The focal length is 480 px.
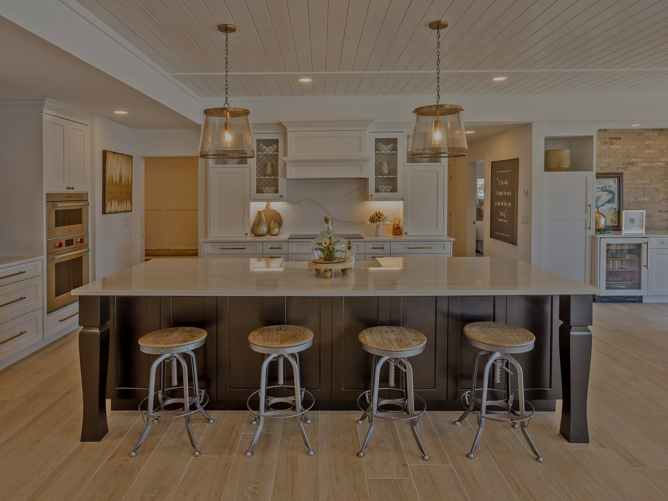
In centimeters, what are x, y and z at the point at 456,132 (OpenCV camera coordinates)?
(80, -77, 310)

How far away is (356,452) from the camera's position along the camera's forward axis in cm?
259

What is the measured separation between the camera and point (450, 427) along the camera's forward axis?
2891mm

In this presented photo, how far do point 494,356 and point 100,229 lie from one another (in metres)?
4.63

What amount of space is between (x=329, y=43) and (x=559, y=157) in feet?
12.5

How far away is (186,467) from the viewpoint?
2.45 m

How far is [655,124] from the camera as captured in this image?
614 cm

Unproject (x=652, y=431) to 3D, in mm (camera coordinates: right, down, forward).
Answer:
(1888, 1074, 2803)

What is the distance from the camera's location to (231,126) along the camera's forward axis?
3.20 m

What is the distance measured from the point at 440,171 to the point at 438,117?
292cm

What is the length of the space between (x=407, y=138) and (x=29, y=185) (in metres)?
4.15

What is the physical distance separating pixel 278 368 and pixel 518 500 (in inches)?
59.3

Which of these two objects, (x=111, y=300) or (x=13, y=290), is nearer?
(x=111, y=300)

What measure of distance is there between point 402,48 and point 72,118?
11.0 ft

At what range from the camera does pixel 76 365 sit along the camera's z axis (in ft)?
13.0

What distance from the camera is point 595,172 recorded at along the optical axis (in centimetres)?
640

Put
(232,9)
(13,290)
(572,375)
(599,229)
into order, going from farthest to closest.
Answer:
(599,229)
(13,290)
(232,9)
(572,375)

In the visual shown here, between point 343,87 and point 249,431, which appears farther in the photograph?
point 343,87

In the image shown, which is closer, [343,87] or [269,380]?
[269,380]

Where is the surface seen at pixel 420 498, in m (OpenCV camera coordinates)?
(0.40, 1.14, 2.18)

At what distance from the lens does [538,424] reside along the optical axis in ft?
9.61

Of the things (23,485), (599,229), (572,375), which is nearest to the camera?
(23,485)

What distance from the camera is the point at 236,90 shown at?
5.45 meters
